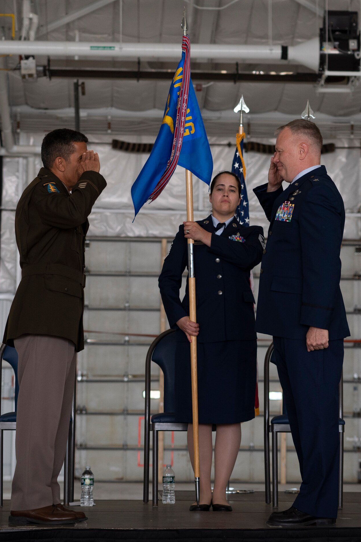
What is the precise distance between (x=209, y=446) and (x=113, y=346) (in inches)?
434

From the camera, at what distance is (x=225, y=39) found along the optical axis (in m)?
15.9

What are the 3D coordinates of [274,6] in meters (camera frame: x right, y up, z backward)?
(1.12, 3.14, -14.90)

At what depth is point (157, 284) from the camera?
704 inches

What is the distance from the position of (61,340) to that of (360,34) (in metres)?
7.29

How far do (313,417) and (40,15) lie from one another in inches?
424

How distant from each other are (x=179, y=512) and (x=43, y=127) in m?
12.5

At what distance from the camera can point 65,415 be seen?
5.66 metres

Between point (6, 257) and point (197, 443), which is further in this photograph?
point (6, 257)

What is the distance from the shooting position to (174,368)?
7255mm

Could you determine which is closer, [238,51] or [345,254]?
[238,51]

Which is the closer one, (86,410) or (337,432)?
(337,432)

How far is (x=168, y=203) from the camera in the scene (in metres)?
17.9

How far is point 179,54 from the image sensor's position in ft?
39.4

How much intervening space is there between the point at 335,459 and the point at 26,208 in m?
1.73

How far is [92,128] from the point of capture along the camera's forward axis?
18.0 meters

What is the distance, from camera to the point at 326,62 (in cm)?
1205

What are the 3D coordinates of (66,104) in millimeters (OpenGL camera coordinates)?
(-1638, 2383, -17936)

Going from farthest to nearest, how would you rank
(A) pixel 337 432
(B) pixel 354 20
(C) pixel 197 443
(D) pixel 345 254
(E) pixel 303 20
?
(D) pixel 345 254 → (E) pixel 303 20 → (B) pixel 354 20 → (C) pixel 197 443 → (A) pixel 337 432

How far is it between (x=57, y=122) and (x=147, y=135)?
131 centimetres

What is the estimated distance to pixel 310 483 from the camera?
16.5 feet

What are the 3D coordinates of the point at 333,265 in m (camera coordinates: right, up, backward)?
(0.64, 0.02, -5.21)

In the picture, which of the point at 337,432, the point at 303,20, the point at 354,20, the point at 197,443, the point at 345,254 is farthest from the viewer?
the point at 345,254
